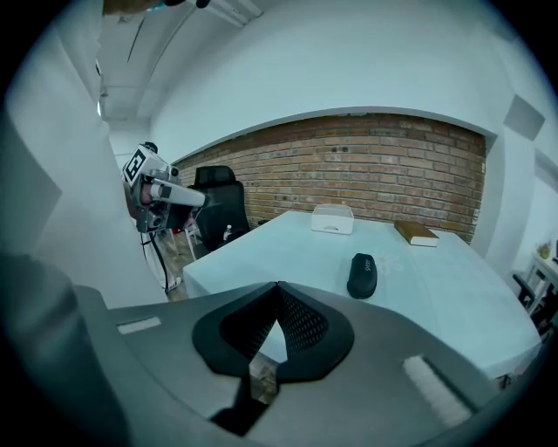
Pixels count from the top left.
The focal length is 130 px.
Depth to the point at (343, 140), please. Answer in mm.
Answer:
738 millimetres.
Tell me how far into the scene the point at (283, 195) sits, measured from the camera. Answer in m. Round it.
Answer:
1.08 metres.
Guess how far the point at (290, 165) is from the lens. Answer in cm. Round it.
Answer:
98 centimetres.
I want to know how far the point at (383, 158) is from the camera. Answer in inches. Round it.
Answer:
25 inches.
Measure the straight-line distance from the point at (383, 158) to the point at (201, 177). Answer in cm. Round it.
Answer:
127 centimetres.
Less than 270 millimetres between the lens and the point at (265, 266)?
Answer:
Nope.
